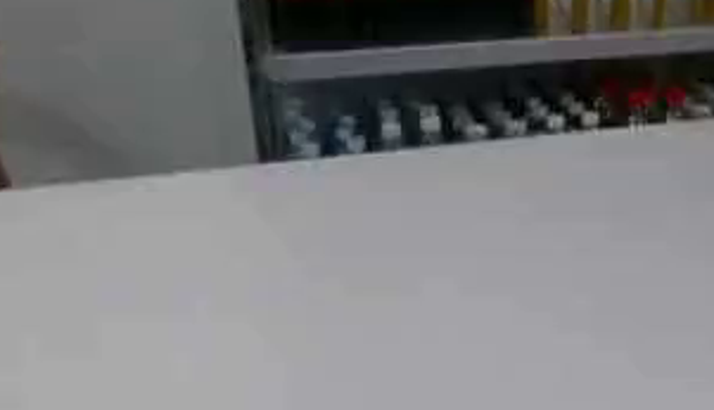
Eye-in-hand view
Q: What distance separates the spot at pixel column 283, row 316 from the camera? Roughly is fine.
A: 0.39 meters
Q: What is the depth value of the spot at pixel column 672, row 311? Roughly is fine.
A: 0.36 meters
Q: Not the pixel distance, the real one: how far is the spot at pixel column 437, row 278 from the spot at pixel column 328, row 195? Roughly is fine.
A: 0.15 meters
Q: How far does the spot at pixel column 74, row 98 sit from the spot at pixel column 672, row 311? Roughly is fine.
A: 1.70 meters
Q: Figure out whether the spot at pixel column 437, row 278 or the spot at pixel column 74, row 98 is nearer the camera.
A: the spot at pixel column 437, row 278
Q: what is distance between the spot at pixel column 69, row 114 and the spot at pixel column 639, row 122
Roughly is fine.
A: 1.24 meters
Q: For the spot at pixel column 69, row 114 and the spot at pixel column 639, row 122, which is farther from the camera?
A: the spot at pixel column 69, row 114
